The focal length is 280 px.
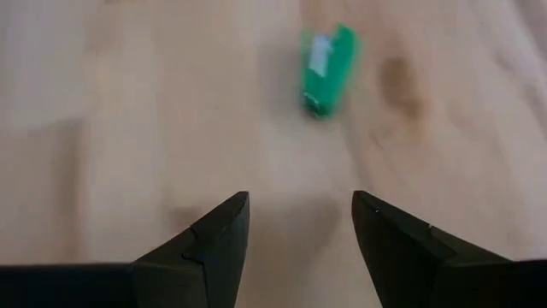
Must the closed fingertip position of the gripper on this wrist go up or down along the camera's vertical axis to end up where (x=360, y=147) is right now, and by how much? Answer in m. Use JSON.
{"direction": "up", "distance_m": 0.022}

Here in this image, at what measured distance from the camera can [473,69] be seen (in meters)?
0.129

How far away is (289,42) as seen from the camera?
143 mm

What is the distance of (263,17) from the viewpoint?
0.149 meters

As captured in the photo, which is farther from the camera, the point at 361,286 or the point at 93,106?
the point at 93,106

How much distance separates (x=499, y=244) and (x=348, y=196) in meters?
0.061

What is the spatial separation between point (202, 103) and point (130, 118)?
0.038 metres

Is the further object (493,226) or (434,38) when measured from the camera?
(434,38)

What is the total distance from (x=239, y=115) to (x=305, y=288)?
8.3 cm

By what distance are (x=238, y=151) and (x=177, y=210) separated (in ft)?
0.127

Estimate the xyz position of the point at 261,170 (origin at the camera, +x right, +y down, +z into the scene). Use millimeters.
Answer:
(-8, 7, 127)

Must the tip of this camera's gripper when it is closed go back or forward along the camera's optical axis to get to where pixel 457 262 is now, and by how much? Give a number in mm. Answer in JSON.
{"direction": "back", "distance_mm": 53}

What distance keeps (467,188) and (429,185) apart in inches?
0.60

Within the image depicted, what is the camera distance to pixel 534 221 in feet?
0.358

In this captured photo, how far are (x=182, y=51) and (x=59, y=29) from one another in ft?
0.268

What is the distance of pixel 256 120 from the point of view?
5.26 inches

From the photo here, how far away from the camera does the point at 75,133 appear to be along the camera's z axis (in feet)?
0.466

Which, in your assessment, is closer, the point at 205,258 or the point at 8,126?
the point at 205,258

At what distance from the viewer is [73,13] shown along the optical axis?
165 mm

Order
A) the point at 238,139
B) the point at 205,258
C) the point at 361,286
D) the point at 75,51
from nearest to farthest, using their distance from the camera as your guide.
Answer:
the point at 205,258, the point at 361,286, the point at 238,139, the point at 75,51

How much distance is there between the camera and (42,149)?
0.142m

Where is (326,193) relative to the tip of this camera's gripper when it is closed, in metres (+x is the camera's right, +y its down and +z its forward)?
(0.011, -0.002, 0.012)

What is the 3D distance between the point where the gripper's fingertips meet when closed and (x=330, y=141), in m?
0.033

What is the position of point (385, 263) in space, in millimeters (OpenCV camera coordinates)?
(31, 31, 80)

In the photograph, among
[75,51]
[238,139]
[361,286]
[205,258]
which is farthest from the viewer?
[75,51]

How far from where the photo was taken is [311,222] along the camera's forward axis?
11.8 cm

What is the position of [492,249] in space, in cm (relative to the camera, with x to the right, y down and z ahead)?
(8.5, 3.7, 10.8)
